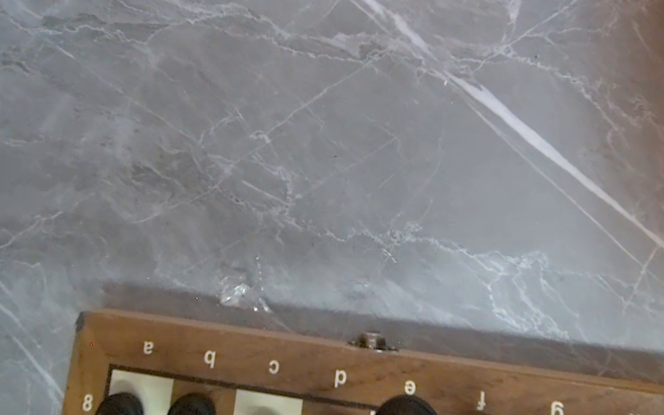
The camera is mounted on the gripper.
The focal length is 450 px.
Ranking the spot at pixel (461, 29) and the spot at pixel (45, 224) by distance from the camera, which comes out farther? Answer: the spot at pixel (45, 224)
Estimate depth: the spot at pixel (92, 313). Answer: 7.5 inches
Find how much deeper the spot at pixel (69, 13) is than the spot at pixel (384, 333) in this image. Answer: 1.7 inches
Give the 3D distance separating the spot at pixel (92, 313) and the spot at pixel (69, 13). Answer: 5.3 inches
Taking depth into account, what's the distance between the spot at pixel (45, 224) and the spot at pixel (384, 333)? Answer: 6.3 inches
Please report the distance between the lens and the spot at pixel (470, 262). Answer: 7.0 inches
